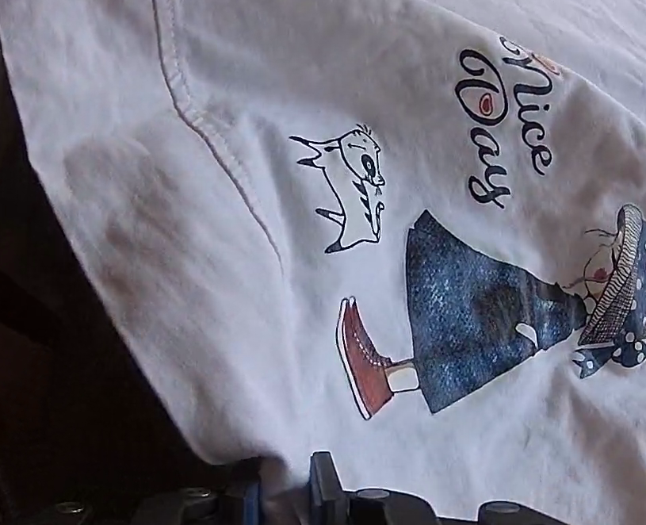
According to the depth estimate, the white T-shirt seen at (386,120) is 22.6 cm from the camera.
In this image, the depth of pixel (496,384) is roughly 22.5 cm.
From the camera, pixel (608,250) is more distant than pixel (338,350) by 4.5 cm.
